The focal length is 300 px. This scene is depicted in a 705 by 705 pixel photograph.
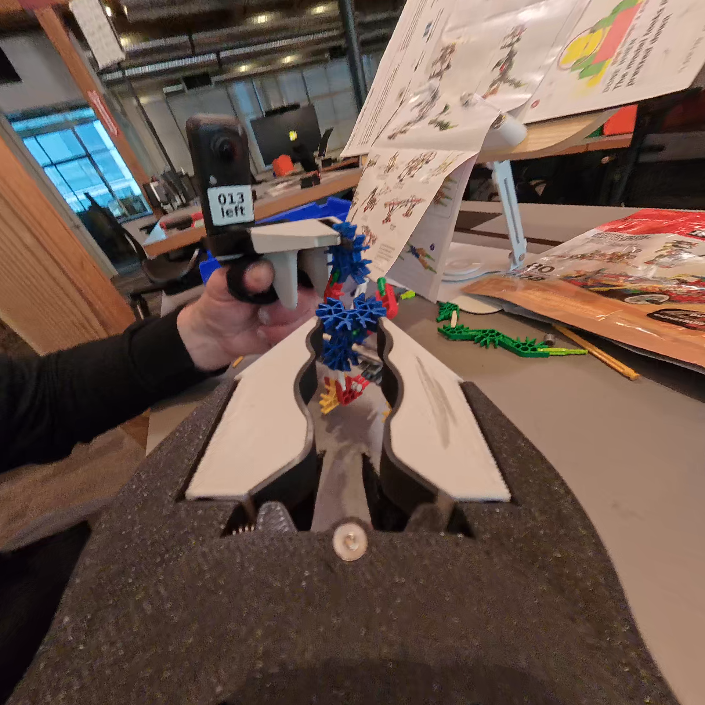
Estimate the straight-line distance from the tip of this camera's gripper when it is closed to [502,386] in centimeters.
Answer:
16.8

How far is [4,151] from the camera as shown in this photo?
2.025 ft

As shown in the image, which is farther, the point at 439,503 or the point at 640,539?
the point at 640,539

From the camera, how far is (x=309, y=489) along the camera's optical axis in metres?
0.078

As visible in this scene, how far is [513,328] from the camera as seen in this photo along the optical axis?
12.22 inches

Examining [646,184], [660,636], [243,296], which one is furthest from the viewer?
[646,184]

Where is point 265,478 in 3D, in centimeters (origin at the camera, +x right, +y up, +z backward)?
(-1.9, -2.8, -6.5)

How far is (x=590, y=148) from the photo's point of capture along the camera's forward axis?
1.344 m

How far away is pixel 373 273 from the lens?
0.968 ft

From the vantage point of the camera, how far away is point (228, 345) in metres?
0.296

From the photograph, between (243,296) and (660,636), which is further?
(243,296)

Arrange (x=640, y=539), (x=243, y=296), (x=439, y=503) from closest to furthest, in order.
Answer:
(x=439, y=503), (x=640, y=539), (x=243, y=296)

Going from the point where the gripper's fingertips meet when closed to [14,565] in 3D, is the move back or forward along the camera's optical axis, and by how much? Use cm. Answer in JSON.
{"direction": "forward", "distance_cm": 10.7}

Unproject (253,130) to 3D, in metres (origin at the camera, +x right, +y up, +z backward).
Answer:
(-1.621, 3.629, -4.844)

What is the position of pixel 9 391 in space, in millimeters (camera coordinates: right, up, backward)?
(-336, -38, -289)

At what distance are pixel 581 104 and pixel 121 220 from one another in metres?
6.262

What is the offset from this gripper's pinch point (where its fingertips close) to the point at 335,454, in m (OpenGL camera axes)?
(-0.014, -0.097, -0.086)

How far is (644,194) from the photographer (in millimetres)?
1096

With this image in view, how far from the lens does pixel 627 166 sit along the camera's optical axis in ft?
3.514

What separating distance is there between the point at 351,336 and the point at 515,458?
0.101 meters

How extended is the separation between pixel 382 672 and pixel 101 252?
6.330 meters

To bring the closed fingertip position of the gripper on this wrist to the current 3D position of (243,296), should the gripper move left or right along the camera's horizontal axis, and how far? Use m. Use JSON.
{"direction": "left", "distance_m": 0.082}

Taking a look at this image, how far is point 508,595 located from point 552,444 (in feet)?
0.637

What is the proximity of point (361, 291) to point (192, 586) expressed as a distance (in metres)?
0.159

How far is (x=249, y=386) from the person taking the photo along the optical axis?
0.299 feet
